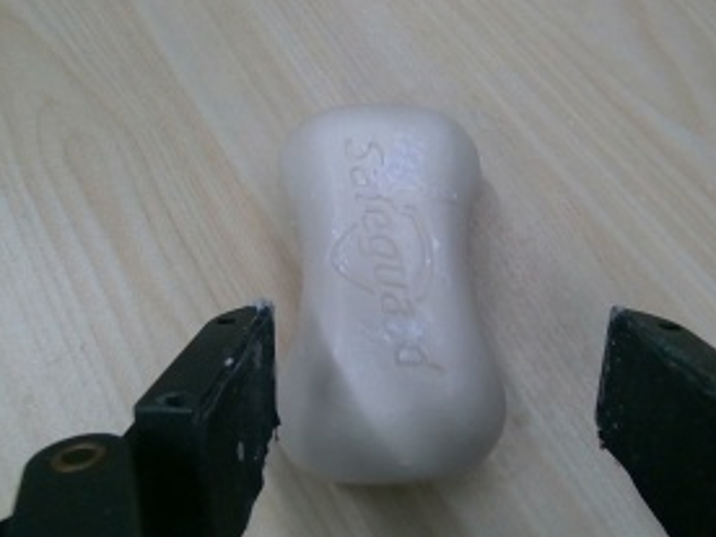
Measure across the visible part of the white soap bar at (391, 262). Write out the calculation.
Real span ≈ 8.7 cm
Opposite edges: (391, 107), (391, 481)
Span in the image = 481 − 107 = 374 px
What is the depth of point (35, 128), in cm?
16.4
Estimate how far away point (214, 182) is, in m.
0.162
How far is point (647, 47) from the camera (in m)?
0.187
